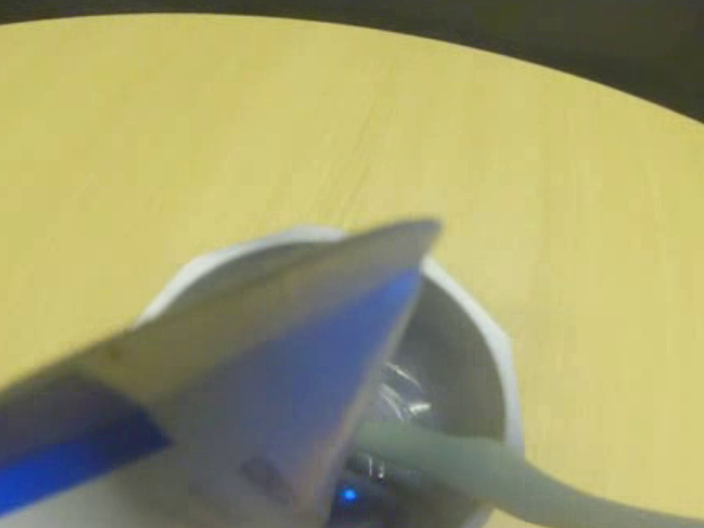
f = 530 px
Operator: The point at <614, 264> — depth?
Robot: Roughly 25 cm.
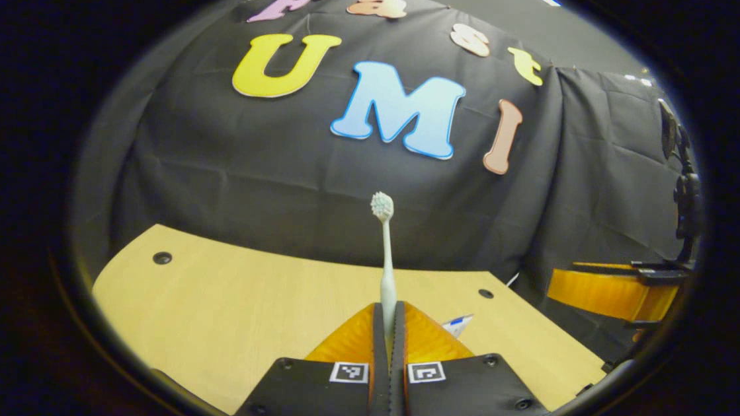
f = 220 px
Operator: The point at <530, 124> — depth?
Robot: Roughly 71 cm.
